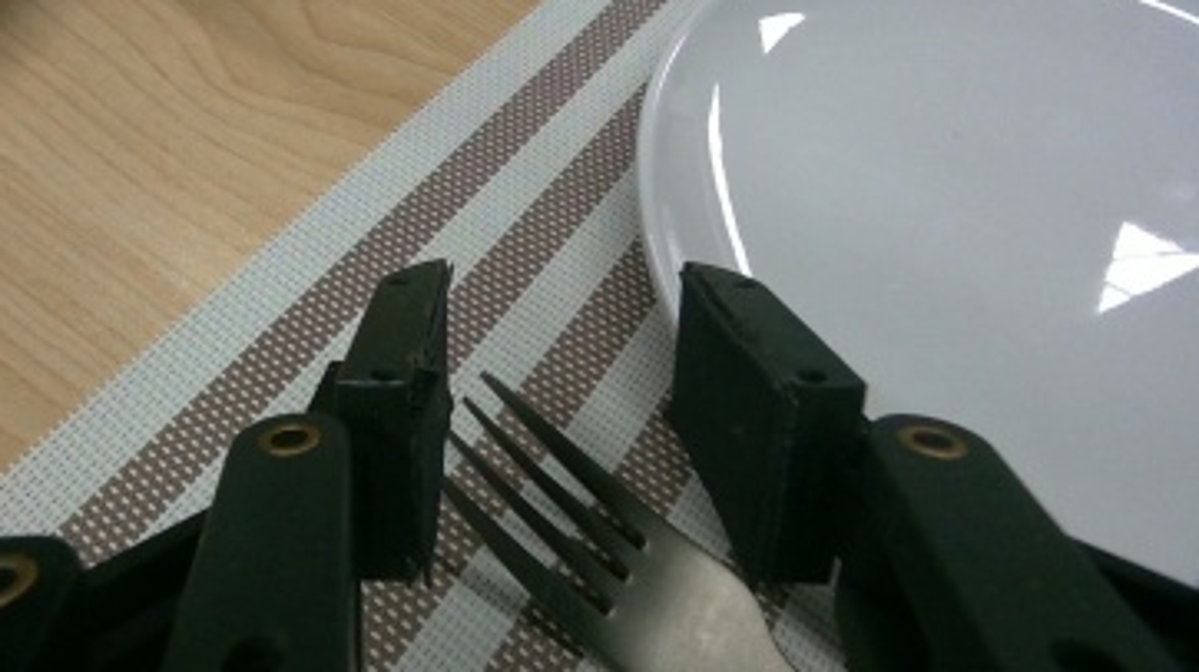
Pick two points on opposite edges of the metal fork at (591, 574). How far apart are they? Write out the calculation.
Physical span ≈ 2.4 cm
Endpoints: (553, 621), (646, 509)
Span in the image = √((646 - 553)² + (621 - 509)²) = 146 px
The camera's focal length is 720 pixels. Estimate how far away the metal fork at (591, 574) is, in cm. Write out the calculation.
Depth = focal length · physical span / span in the image = 720 · 2.4 / 146 = 11.8 cm
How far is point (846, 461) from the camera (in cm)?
7.2
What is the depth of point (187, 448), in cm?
12.5
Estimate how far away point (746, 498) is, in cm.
8.0
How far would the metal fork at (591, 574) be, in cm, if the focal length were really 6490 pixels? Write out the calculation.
Depth = focal length · physical span / span in the image = 6490 · 2.4 / 146 = 106.7 cm
